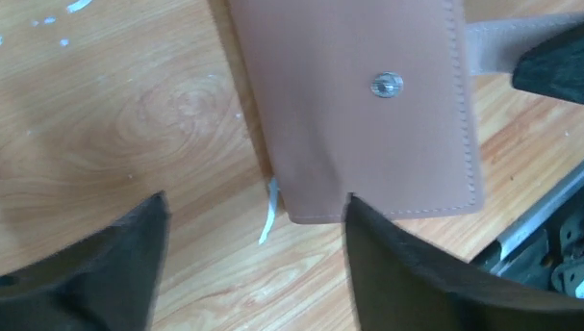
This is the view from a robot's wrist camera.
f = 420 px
What distance is the spot at (x=433, y=117) from the camera at?
A: 2 centimeters
B: 8 centimeters
C: 4 centimeters
D: 15 centimeters
D
From where this photo was taken, how far away is the spot at (x=299, y=97)?
A: 15 centimeters
B: 54 centimeters
C: 29 centimeters
A
Of the spot at (x=87, y=188) and the spot at (x=101, y=290), which is a longer way from the camera?
A: the spot at (x=87, y=188)
B: the spot at (x=101, y=290)
A
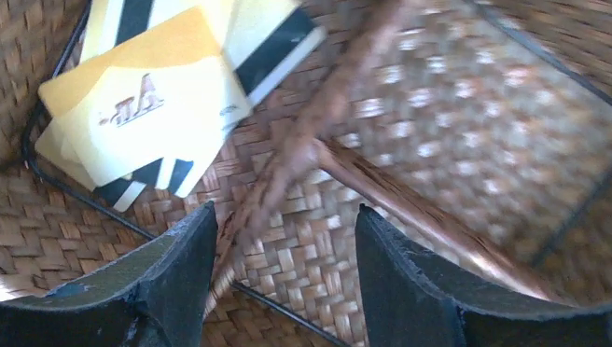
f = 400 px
What distance is the spot at (x=465, y=273) from the camera at?
A: 9 centimeters
B: 5 centimeters
A
From where this photo was taken, how far away is the spot at (x=168, y=319)?
A: 8 centimeters
B: 13 centimeters
A
Of the spot at (x=401, y=269) and the spot at (x=488, y=271), which is a longer way from the camera?
A: the spot at (x=488, y=271)
B: the spot at (x=401, y=269)
A
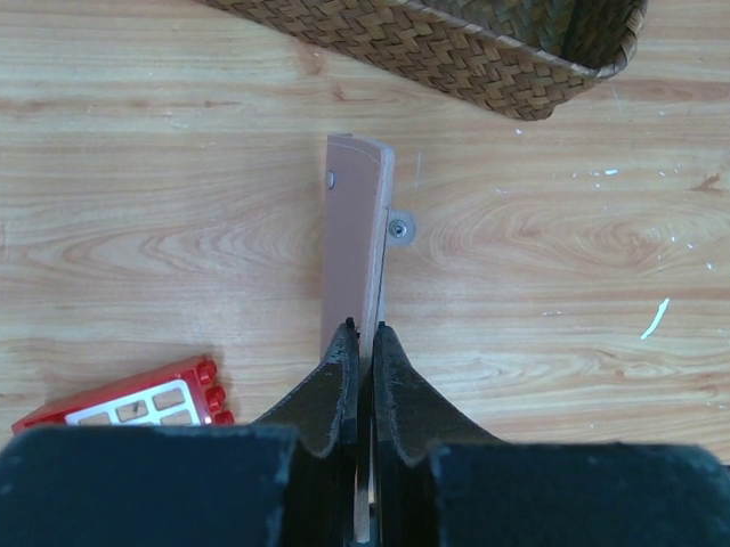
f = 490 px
What distance is the spot at (x=347, y=125) from the camera at?
A: 55 centimeters
B: 30 centimeters
B
From where this photo was taken, how far away is the spot at (x=153, y=405)?
A: 12 centimeters
B: 27 centimeters
C: 6 centimeters
B
Of the spot at (x=499, y=248) and the spot at (x=590, y=52), which is a longer way from the camera?
A: the spot at (x=499, y=248)
B: the spot at (x=590, y=52)
A
